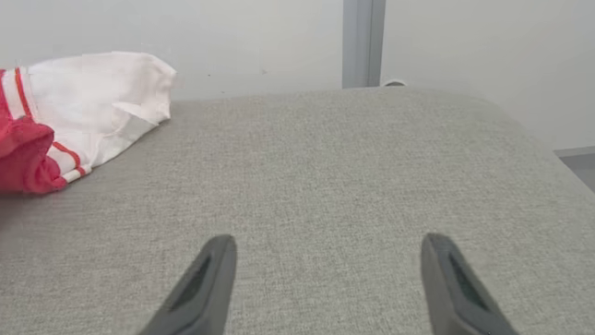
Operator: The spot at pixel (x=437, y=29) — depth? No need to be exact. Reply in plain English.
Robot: The estimated depth of the spot at pixel (x=437, y=29) from the camera is 64 centimetres.
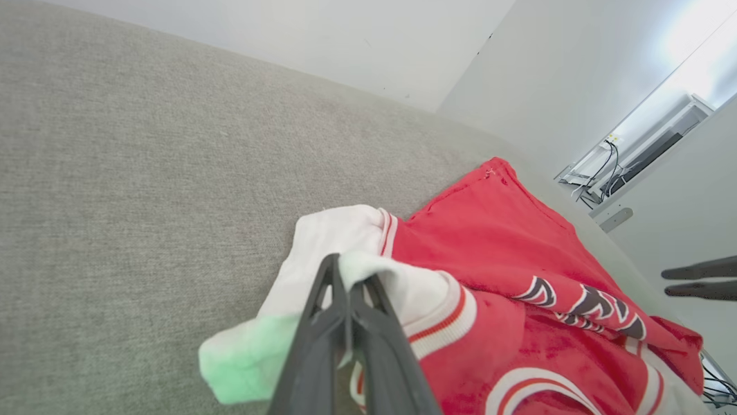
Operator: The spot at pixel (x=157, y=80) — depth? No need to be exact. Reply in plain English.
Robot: The estimated depth of the spot at pixel (x=157, y=80) from the camera is 22 centimetres.
